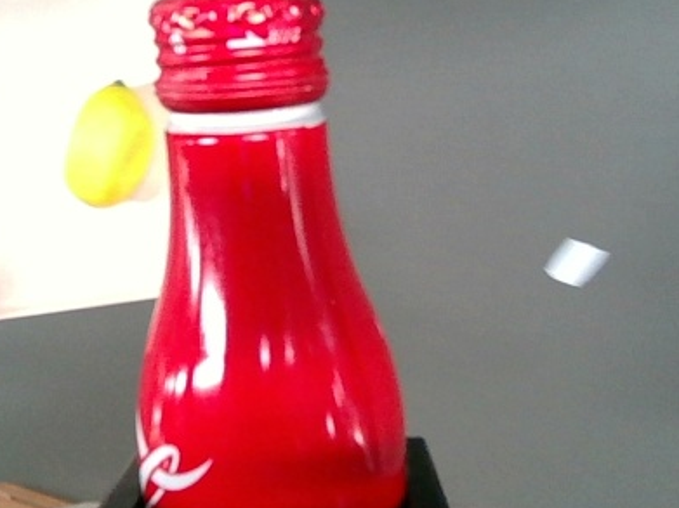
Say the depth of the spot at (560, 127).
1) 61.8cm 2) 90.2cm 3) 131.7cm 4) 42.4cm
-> 4) 42.4cm
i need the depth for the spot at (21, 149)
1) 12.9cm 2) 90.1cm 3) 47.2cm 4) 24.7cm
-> 3) 47.2cm
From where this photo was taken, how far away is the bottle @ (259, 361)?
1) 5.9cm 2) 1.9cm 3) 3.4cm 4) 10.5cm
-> 4) 10.5cm
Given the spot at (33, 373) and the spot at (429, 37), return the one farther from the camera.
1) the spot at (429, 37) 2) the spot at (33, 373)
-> 2) the spot at (33, 373)
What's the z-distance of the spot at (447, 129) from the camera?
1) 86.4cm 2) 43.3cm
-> 2) 43.3cm
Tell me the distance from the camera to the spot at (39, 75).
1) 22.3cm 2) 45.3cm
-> 2) 45.3cm
